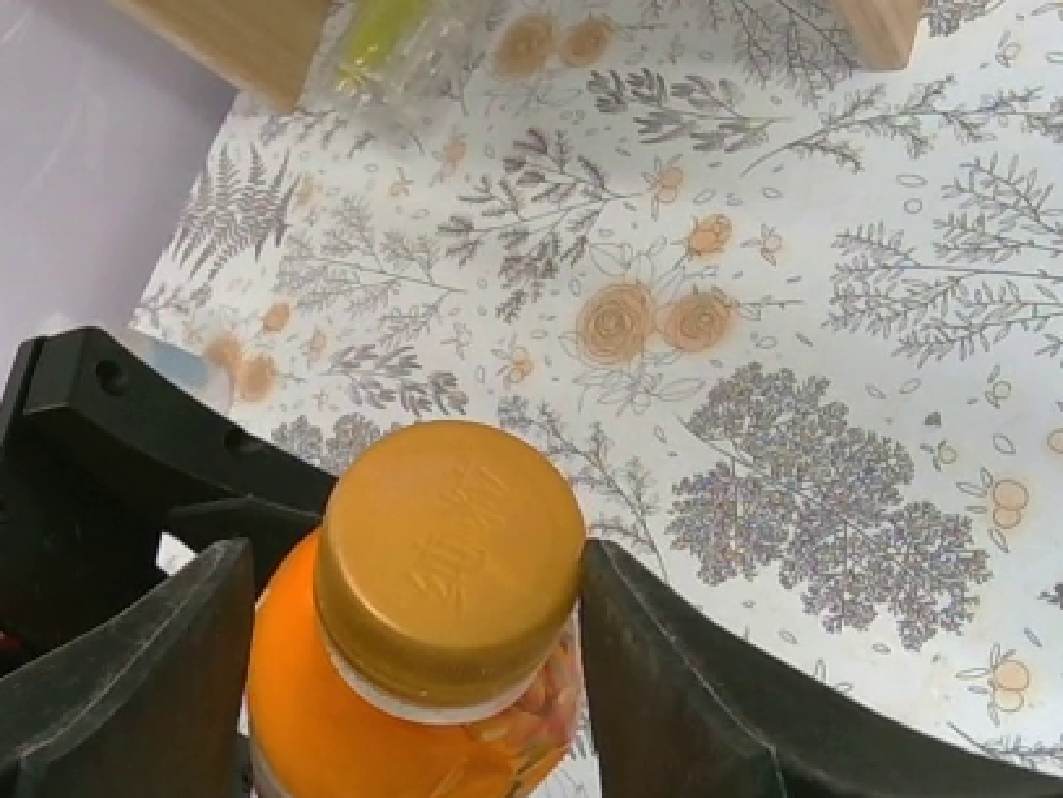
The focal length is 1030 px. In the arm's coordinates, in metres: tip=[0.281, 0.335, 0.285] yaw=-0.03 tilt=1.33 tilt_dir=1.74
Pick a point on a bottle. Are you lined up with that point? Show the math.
Bottle: at (412, 661)
Going straight down, the gripper lands at: (413, 568)
Offset right in the image ≈ 0.002 m
Offset up in the image ≈ -0.014 m
Image right, in the arm's axes = (cos(yaw), sin(yaw)) = (cos(-0.03), sin(-0.03)) = (1.000, -0.030)
Image up, in the arm's axes = (-sin(yaw), cos(yaw)) = (0.030, 1.000)
Move = offset right × image right + offset up × image up = 0.002 × (1.000, -0.030) + (-0.014) × (0.030, 1.000) = (0.002, -0.014) m
Goal = tip + move = (0.281, 0.335) + (0.002, -0.014) = (0.283, 0.321) m
Distance to move = √(0.002² + (-0.014)²) = 0.014 m
Lined up (within 0.02 m)? 0.014 < 0.02, so yes
